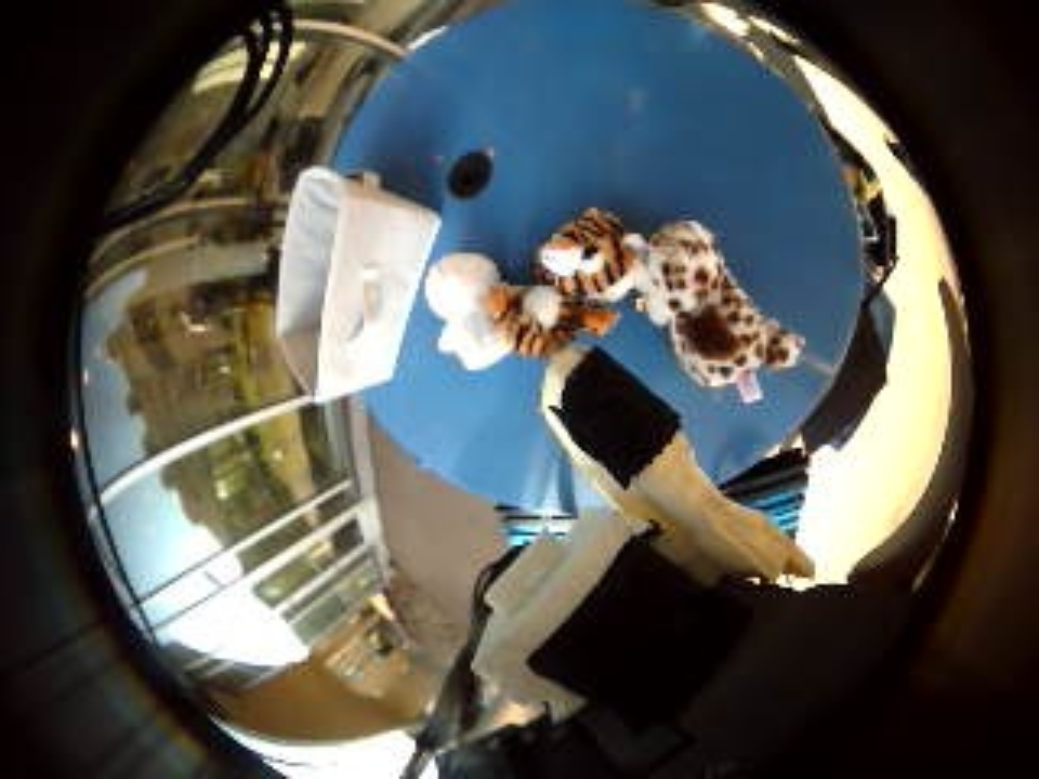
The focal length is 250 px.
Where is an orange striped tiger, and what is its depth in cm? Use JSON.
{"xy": [586, 261], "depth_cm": 19.3}
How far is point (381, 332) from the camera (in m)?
0.363
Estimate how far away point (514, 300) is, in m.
0.241
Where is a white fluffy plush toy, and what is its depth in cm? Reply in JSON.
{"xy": [459, 280], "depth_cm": 25.6}
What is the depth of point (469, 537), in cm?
179.4
